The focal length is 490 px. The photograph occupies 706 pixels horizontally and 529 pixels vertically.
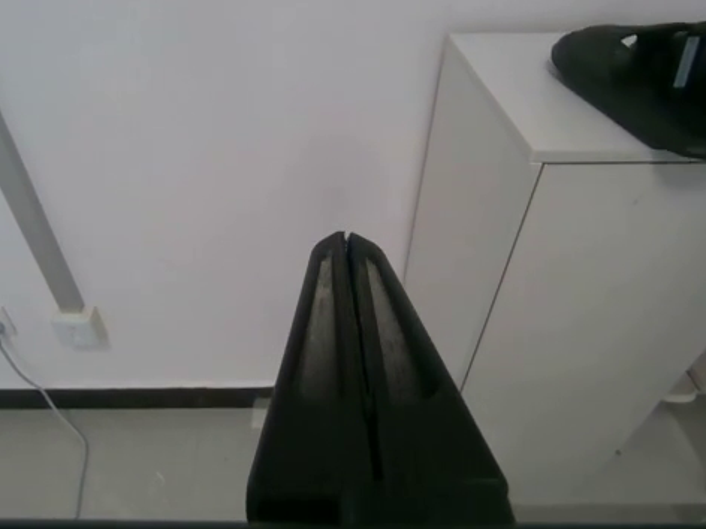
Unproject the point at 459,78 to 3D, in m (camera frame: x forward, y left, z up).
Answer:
(0.450, -0.094, 0.167)

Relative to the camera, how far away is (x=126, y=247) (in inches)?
24.07

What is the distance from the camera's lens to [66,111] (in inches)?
19.45

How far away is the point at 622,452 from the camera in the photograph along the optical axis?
0.754 meters

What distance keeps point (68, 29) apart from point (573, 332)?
1.788ft

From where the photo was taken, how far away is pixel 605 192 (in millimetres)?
335

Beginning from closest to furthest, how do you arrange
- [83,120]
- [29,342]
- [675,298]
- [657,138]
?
[657,138] < [675,298] < [83,120] < [29,342]

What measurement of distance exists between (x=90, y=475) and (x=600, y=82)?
0.858m

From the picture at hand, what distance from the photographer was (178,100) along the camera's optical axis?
503mm

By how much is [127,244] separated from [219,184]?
0.510 feet

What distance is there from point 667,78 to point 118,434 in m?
0.870

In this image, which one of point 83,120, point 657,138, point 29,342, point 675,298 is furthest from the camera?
point 29,342

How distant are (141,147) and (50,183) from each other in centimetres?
12.6

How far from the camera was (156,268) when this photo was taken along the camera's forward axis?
0.638 meters

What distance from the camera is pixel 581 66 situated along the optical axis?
0.370 meters

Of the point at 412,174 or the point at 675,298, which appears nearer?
the point at 675,298

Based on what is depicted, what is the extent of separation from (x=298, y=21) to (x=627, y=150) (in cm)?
31.9

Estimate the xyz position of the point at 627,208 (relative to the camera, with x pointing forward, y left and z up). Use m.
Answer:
(0.347, -0.184, 0.038)

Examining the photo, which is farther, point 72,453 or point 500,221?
point 72,453

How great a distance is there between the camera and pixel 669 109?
0.336 metres

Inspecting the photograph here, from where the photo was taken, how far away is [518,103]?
360mm

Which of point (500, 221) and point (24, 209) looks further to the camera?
point (24, 209)

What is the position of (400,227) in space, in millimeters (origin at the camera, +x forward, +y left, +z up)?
(638, -57, 46)
